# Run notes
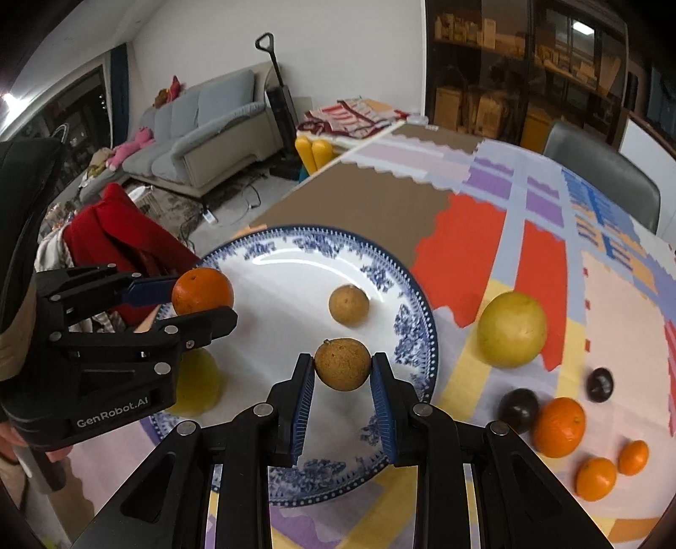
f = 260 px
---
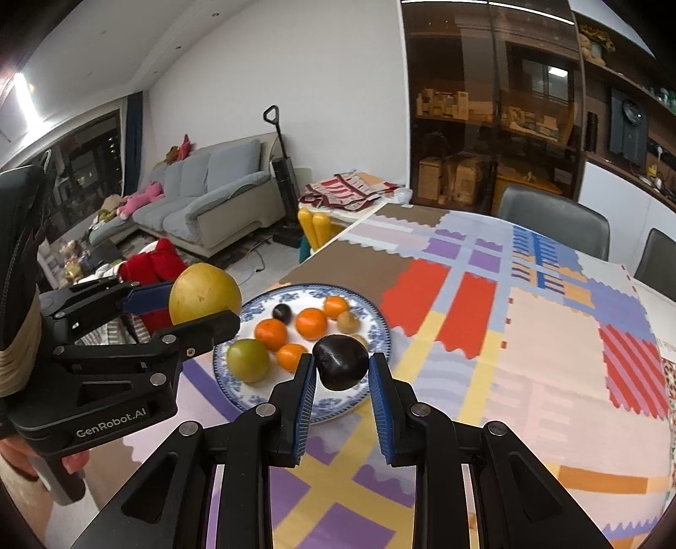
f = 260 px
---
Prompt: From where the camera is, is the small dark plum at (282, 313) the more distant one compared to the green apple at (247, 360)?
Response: yes

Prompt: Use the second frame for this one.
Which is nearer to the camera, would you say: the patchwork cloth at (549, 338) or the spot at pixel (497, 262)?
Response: patchwork cloth at (549, 338)

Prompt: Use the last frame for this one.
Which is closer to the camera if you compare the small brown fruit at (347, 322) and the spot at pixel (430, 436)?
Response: spot at pixel (430, 436)

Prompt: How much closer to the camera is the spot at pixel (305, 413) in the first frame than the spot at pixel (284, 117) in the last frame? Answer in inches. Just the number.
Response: 62.2

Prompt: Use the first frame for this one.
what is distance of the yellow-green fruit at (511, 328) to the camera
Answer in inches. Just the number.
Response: 5.0

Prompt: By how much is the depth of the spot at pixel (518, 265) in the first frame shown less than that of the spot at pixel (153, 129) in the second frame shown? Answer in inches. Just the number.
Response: 101.3

